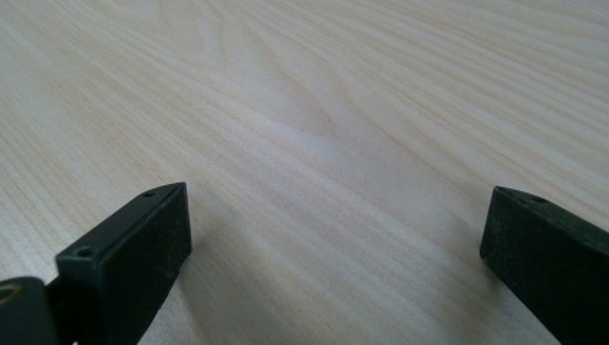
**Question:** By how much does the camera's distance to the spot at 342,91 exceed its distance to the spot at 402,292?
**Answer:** 0.035 m

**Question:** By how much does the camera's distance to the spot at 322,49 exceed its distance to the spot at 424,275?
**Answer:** 0.044 m

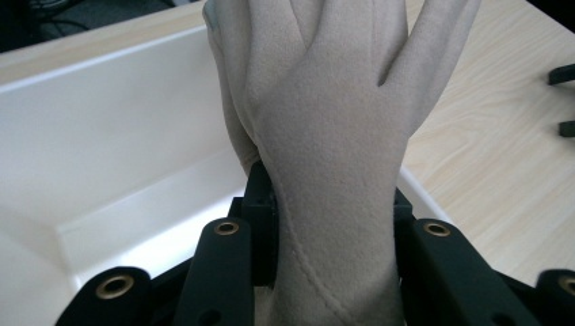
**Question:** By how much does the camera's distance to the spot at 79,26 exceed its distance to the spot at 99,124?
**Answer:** 1.098 m

